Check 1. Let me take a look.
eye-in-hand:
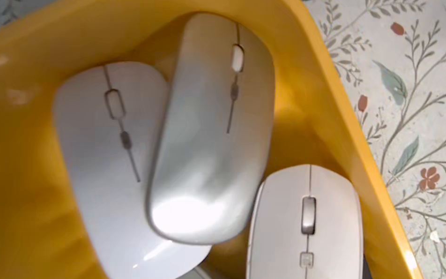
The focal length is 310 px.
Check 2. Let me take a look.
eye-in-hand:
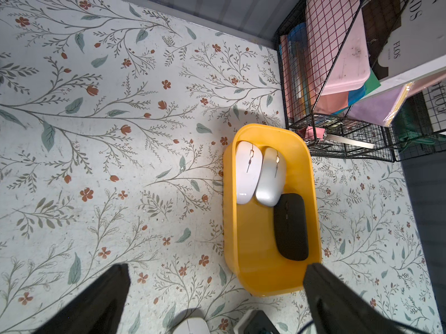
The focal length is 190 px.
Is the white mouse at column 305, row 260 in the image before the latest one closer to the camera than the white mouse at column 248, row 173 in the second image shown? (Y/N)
Y
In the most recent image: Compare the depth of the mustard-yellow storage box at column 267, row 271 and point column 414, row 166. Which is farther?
point column 414, row 166
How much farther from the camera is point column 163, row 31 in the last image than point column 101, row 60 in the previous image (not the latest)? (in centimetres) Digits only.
17.1
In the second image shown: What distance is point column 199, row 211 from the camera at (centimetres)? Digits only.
31.5
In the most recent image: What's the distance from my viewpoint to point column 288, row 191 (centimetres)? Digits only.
37.8
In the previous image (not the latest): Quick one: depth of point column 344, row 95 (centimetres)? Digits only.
12.6
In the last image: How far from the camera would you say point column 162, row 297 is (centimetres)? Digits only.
26.7
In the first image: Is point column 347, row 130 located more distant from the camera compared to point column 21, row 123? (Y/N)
N
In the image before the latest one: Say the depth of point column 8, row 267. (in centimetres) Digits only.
15.8
